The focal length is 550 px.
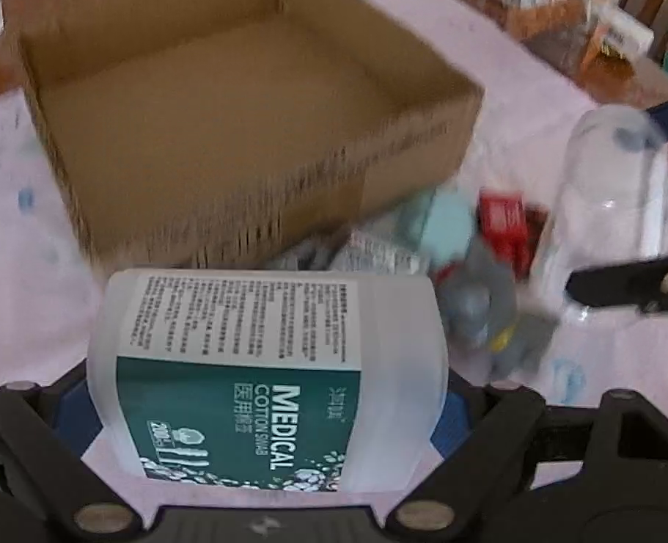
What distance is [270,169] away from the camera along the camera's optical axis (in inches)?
13.64

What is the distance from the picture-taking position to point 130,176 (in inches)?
13.09

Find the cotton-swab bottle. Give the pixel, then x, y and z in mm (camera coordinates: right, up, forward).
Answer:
(271,373), at (-12, -21, 109)

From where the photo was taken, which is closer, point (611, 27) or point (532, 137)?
point (532, 137)

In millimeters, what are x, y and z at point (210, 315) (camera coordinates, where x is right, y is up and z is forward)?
(-27, -10, 117)

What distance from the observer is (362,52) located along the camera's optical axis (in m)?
0.401

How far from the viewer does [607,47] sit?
1.653ft

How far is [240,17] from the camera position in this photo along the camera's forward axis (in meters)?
0.447

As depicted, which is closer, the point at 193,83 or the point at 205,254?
the point at 205,254

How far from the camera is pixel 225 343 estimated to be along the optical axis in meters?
0.112

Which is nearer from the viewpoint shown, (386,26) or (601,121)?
(601,121)

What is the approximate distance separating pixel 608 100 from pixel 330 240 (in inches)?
13.68

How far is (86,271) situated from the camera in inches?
11.92

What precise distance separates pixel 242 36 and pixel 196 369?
0.399 m

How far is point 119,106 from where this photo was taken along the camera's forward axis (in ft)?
1.217

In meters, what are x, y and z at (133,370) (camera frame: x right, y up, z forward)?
(-0.042, -0.021, 0.109)

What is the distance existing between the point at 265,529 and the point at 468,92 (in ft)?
1.026

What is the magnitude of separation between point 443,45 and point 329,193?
273mm
